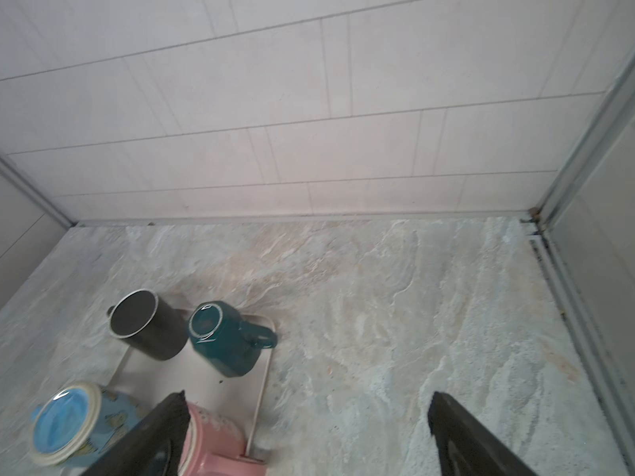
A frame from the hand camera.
Operator: Suppose each object is pasted where the other one was. Is the black mug @ (x=147, y=323) now to the left or right of the teal handle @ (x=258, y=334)?
A. right B. left
Robot: A
Operator: Quick one: tapping the black mug @ (x=147, y=323) to move it nearer the teal handle. right or left side, as seen in the image?
A. right B. left
Robot: B
